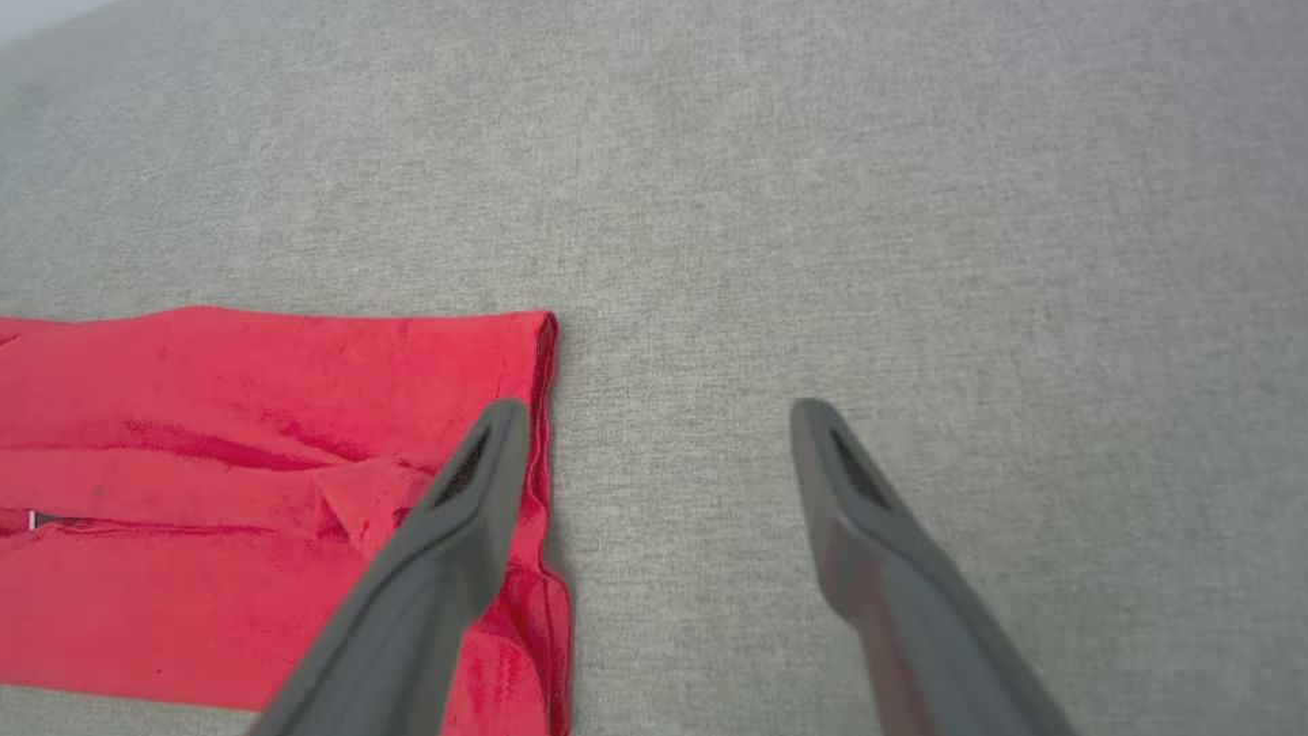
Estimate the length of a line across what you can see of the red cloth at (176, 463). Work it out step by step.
True size ≈ 14.1 cm
Opposite edges: (169, 702), (181, 309)
Size in the image = sqrt((181 - 169)^2 + (702 - 309)^2) = 393 px
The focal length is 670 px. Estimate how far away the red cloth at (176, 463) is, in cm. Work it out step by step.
Depth = focal length * true size / size in the image = 670 * 14.1 / 393 = 24.0 cm
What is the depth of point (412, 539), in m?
0.079
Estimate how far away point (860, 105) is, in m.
0.235
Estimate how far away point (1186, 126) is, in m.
0.208
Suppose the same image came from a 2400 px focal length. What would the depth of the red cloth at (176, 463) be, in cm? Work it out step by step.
Depth = focal length * true size / size in the image = 2400 * 14.1 / 393 = 86.1 cm
